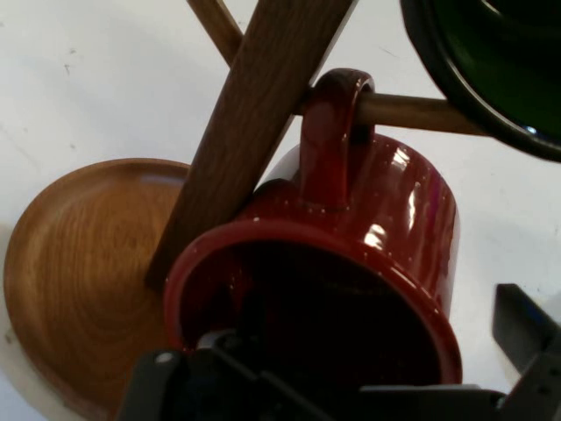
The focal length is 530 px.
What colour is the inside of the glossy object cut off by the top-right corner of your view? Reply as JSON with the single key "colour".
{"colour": "green"}

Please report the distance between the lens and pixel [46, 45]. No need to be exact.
0.35 metres

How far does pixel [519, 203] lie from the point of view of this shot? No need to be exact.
0.46 metres

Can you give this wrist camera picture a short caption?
Red mug hanging on a wooden rack

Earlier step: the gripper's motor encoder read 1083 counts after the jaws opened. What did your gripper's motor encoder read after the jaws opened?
1083 counts

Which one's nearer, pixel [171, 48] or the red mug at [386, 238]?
the red mug at [386, 238]

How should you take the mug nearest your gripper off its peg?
Grip it gently but firmly and slide its handle along the peg until it clears the end, without knocking the rack.

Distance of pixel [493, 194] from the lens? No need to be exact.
0.46 metres

